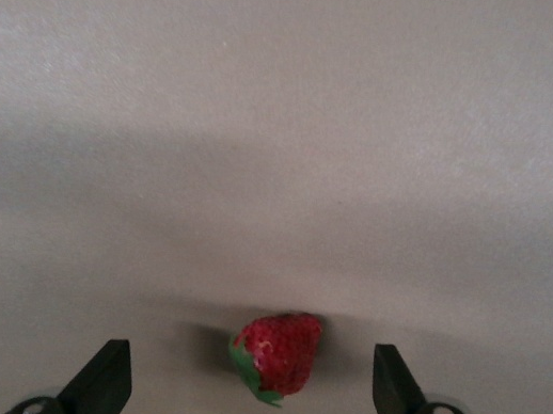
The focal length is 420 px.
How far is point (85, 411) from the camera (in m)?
0.12
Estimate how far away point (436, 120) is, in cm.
16.0
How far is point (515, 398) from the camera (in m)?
0.17
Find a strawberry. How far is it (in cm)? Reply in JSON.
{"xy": [273, 349], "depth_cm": 15.0}
